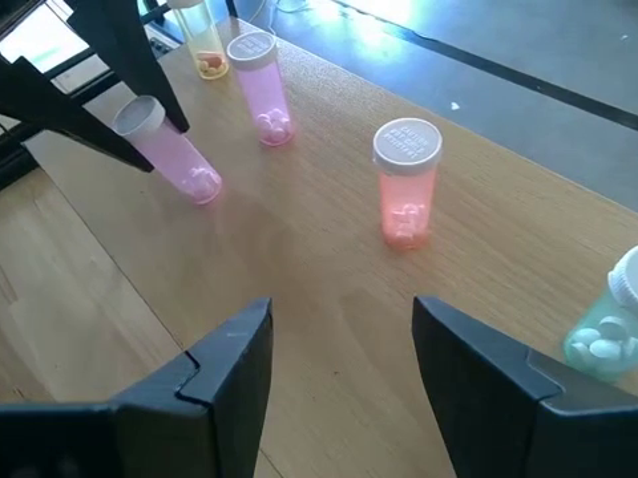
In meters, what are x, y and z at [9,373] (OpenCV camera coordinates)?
(-0.273, 0.119, 0.371)

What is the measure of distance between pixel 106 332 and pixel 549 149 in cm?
151.5

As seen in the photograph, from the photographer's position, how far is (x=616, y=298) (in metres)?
0.129

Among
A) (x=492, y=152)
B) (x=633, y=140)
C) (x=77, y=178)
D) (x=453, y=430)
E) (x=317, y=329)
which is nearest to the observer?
(x=453, y=430)

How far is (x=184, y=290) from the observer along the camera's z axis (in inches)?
8.60

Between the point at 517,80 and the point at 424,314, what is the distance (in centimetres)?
187.8

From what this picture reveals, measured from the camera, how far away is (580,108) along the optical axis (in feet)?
5.134

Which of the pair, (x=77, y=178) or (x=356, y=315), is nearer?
(x=356, y=315)

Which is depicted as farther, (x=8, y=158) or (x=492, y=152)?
(x=8, y=158)

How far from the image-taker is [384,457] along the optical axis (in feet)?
0.538

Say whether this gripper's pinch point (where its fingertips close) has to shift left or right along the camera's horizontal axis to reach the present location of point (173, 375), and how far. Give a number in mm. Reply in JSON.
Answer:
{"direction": "left", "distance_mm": 30}

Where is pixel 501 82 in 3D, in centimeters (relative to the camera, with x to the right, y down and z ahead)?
(71.7, -61.3, 170.0)

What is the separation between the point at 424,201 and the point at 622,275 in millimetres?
78

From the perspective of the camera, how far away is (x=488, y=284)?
0.196 metres

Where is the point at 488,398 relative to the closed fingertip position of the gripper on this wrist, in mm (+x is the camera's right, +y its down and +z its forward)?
(20, 8, -38)

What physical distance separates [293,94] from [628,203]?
139.7cm

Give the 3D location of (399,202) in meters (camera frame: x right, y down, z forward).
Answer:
(0.034, -0.016, 0.186)

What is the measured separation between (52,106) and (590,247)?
246 millimetres

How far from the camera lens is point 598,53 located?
5.626 ft

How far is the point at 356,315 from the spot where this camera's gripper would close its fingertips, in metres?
0.090

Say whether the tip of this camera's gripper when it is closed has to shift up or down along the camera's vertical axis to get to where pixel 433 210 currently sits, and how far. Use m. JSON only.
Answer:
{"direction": "up", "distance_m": 0.033}

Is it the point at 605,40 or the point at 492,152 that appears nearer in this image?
the point at 492,152

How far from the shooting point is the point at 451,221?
218 millimetres

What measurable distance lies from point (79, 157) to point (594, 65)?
1.957 metres

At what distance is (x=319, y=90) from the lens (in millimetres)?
291

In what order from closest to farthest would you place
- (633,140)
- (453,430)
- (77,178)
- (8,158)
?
1. (453,430)
2. (77,178)
3. (8,158)
4. (633,140)

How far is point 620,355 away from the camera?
15.2cm
